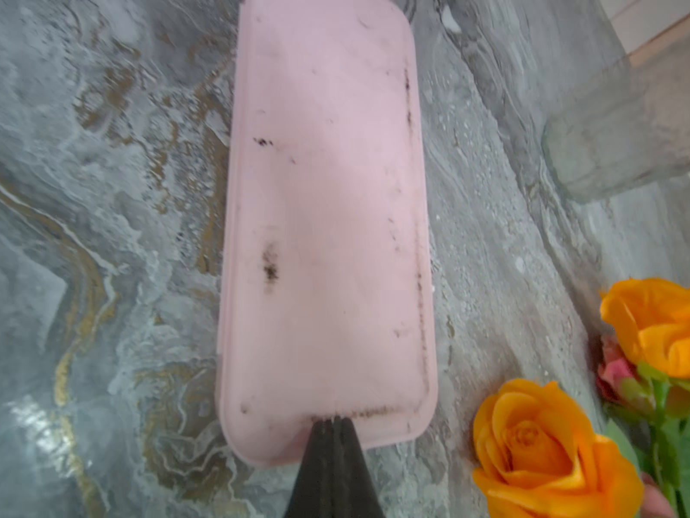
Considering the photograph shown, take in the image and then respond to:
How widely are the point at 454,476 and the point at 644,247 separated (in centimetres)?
29.6

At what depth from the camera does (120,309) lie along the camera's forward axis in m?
0.097

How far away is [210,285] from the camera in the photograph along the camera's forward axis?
4.40 inches

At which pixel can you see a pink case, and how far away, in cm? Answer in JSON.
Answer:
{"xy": [324, 223], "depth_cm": 11.2}

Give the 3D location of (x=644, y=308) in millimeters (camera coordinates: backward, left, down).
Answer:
(-180, -179, 28)

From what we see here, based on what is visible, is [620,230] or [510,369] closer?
[510,369]

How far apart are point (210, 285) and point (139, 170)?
4.9 centimetres

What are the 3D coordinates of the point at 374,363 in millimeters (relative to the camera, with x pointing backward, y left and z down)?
(-110, -11, 37)

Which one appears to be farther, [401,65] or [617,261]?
[617,261]

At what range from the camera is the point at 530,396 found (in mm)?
148

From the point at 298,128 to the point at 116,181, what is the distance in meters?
0.070

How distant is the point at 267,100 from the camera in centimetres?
11.2

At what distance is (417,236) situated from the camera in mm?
133

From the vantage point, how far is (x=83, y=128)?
0.335 ft

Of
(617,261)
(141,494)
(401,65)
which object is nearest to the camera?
(141,494)

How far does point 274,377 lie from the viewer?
9.3 centimetres

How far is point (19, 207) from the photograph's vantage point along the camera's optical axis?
0.090 metres

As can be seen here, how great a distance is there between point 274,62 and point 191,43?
0.044 metres
